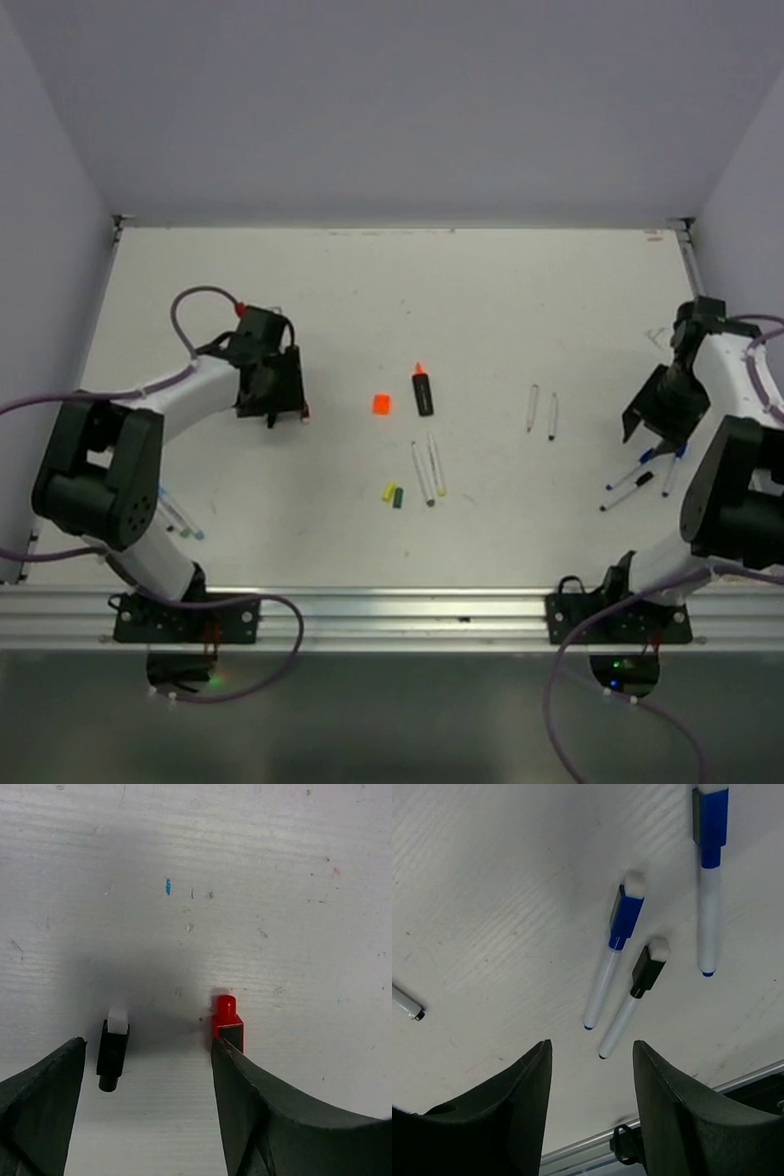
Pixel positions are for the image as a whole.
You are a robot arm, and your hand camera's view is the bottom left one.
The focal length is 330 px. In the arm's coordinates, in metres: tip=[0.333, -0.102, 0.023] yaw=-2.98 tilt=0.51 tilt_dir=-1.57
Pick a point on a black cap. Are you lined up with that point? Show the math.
Black cap: at (112, 1056)
Where the gripper would land: (152, 1032)
Gap right in the image: about -0.018 m
Gap up in the image: about -0.007 m
Image right, in the arm's axes = (cos(yaw), sin(yaw)) = (cos(-2.98), sin(-2.98)) = (-0.987, -0.161)
Image up, in the arm's axes = (-sin(yaw), cos(yaw)) = (0.161, -0.987)
Move = gap right * image right + gap up * image up = -0.018 * (-0.987, -0.161) + (-0.007) * (0.161, -0.987) = (0.017, 0.010) m
Goal = tip + move = (0.333, -0.102) + (0.017, 0.010) = (0.350, -0.092) m
Length of the move = sqrt(0.017^2 + 0.010^2) = 0.01972 m
Lined up (within 0.02 m)? 0.01972 < 0.02, so yes
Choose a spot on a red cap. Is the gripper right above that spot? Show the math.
Red cap: at (226, 1013)
Where the gripper would land: (152, 1032)
Gap right in the image: about 0.035 m
Gap up in the image: about 0.010 m
Image right, in the arm's axes = (cos(yaw), sin(yaw)) = (cos(-2.98), sin(-2.98)) = (-0.987, -0.161)
Image up, in the arm's axes = (-sin(yaw), cos(yaw)) = (0.161, -0.987)
Move = gap right * image right + gap up * image up = 0.035 * (-0.987, -0.161) + 0.010 * (0.161, -0.987) = (-0.033, -0.016) m
Goal = tip + move = (0.333, -0.102) + (-0.033, -0.016) = (0.300, -0.118) m
Length of the move = sqrt((-0.033)^2 + (-0.016)^2) = 0.037 m
Lined up (within 0.02 m)? 0.037 >= 0.02, so no
